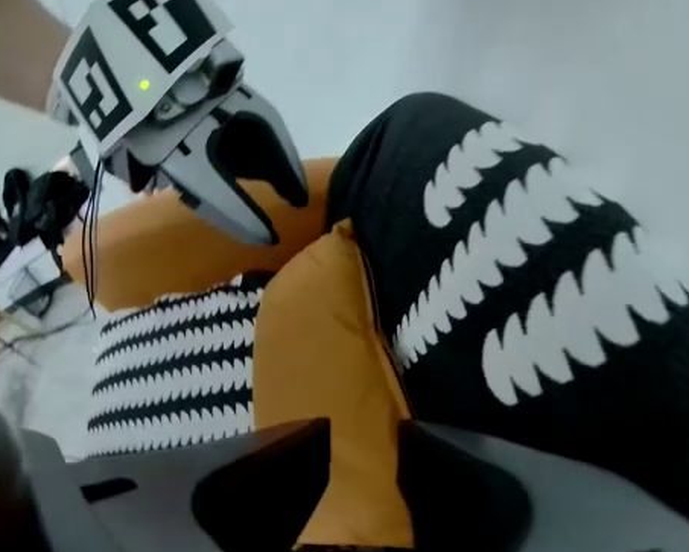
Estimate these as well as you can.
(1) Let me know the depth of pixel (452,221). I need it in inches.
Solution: 6.8
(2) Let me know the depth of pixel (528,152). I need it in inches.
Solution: 4.8
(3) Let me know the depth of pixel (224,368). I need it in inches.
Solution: 11.7
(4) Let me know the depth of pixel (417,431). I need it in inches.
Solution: 2.9
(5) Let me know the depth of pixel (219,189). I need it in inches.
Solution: 5.8
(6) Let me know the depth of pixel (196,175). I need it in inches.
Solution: 5.5
